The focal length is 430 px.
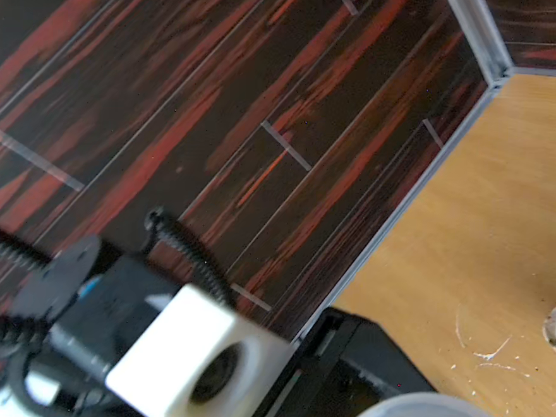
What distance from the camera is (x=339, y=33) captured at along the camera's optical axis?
71.8 cm

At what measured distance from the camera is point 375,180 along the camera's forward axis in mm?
814

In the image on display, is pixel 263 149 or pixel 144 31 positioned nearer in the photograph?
pixel 144 31

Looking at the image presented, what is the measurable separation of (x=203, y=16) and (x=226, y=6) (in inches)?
1.34

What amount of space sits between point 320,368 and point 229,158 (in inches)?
22.31

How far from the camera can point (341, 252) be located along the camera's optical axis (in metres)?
0.83

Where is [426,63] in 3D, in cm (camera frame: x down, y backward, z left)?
(-26.1, -78.0, -28.1)

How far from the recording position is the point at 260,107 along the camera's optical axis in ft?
2.34

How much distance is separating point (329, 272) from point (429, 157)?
0.990 ft

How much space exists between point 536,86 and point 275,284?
1.917ft

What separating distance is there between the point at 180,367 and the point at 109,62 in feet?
1.93

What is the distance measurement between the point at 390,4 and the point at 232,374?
2.386 feet

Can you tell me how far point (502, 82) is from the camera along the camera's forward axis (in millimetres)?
778

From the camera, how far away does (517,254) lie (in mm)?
520

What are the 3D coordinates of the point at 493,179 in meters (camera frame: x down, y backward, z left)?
(-0.048, -0.634, -0.349)

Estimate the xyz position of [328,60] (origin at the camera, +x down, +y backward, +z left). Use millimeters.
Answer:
(-229, -726, -88)

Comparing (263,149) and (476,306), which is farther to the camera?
(263,149)

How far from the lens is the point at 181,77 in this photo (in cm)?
67.3

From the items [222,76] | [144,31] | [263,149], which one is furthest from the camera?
[263,149]

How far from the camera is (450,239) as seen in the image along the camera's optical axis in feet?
2.07

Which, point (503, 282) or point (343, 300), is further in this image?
point (343, 300)

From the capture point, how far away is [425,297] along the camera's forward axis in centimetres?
60.4

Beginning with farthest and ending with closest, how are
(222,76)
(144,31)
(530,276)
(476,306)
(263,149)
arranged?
(263,149) > (222,76) > (144,31) > (476,306) > (530,276)
